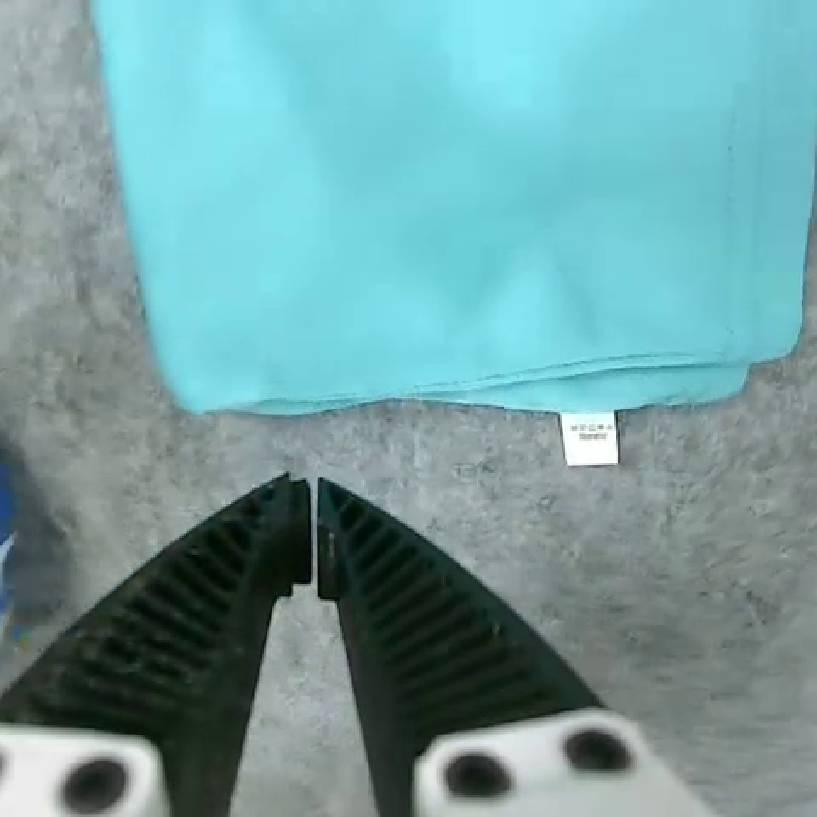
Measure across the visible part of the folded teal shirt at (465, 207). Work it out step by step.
Physical span ≈ 16.7 cm
Edge pixels: (125, 207), (811, 207)
Span in the image = 811 - 125 = 686 px
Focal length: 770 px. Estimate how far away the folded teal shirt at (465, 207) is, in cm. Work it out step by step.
Depth = focal length × physical span / span in the image = 770 × 16.7 / 686 = 18.7 cm
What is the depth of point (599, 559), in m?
0.238
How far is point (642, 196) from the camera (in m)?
0.186
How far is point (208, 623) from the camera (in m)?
0.100
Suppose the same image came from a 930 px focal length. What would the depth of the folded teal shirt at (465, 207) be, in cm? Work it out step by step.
Depth = focal length × physical span / span in the image = 930 × 16.7 / 686 = 22.6 cm
